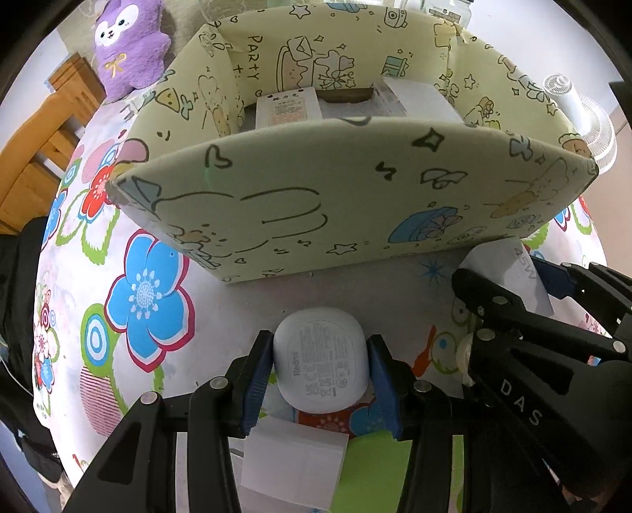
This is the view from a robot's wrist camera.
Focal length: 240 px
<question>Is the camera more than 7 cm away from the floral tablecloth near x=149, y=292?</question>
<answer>Yep.</answer>
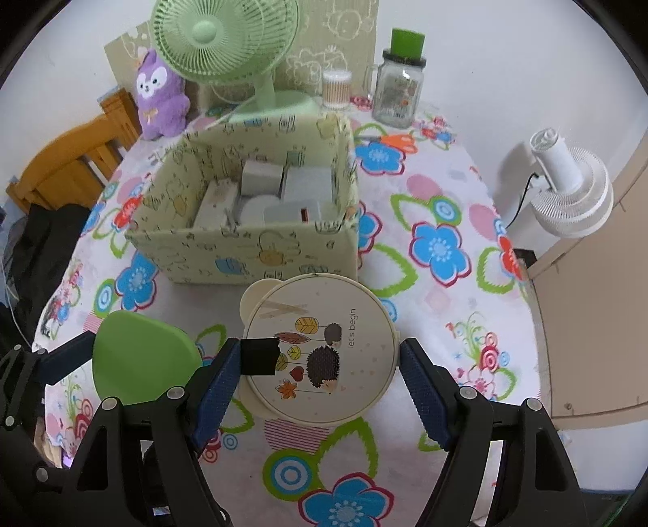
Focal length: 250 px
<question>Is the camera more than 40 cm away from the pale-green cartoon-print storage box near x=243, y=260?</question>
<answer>Nope.</answer>
